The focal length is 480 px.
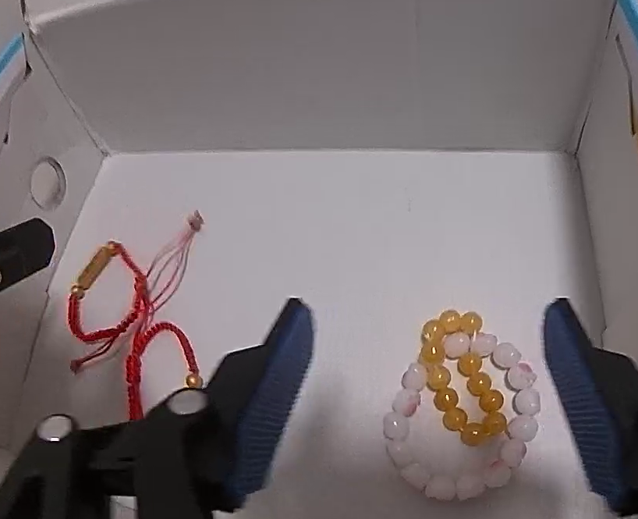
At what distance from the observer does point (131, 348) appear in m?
0.249

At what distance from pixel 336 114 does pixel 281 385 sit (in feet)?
0.627

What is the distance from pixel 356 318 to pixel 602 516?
0.146 metres

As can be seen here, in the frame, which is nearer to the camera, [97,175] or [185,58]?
[185,58]

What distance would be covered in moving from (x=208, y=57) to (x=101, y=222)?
0.135 meters

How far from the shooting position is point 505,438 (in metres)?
0.185

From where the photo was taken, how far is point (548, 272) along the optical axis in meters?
0.216

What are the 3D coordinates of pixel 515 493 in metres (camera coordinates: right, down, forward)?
(0.076, 0.102, 0.173)

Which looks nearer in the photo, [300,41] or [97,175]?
[300,41]

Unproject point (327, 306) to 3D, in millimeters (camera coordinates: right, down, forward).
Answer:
(4, 23, 236)

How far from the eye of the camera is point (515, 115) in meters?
0.232

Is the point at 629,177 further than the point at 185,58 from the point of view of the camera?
No

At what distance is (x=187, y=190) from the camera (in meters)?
0.296

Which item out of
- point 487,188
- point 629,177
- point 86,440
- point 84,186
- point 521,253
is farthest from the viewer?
point 84,186

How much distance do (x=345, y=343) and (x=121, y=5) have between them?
0.683 feet

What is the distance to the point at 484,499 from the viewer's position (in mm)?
176

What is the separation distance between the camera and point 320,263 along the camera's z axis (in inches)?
9.80

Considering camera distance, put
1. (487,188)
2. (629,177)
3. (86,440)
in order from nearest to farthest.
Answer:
(86,440) → (629,177) → (487,188)

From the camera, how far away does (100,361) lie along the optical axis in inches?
9.86

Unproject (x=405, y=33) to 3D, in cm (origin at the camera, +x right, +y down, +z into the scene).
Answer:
(3.7, -10.5, 20.4)

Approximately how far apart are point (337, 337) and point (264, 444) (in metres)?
0.142

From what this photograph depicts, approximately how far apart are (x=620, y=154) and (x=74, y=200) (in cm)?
32.9

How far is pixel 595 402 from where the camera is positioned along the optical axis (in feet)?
0.249
